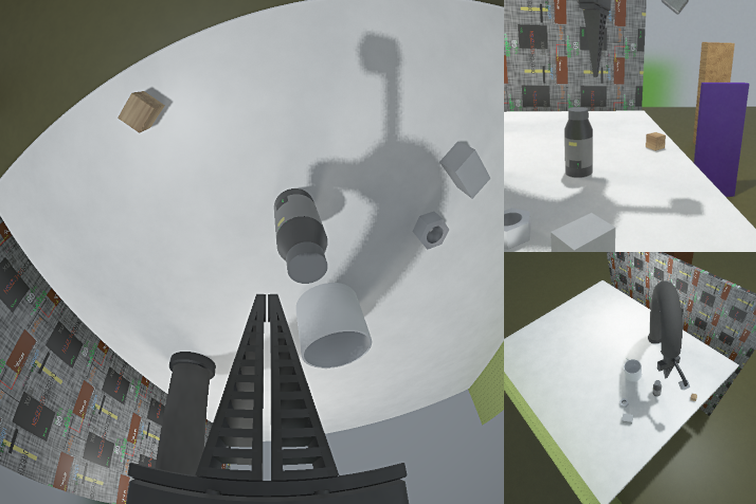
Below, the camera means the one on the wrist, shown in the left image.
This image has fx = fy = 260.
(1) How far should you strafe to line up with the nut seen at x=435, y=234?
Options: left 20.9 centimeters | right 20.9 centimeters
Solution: right 20.9 centimeters
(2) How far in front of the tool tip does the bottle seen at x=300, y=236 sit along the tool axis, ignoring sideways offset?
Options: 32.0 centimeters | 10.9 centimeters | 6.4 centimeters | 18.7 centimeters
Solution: 6.4 centimeters
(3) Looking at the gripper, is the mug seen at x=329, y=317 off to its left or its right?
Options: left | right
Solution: right
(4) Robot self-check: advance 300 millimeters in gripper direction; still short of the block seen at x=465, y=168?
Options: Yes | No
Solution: No
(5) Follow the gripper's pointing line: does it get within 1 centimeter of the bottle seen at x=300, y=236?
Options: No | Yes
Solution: No
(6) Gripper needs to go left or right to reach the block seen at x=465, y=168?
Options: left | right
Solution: right
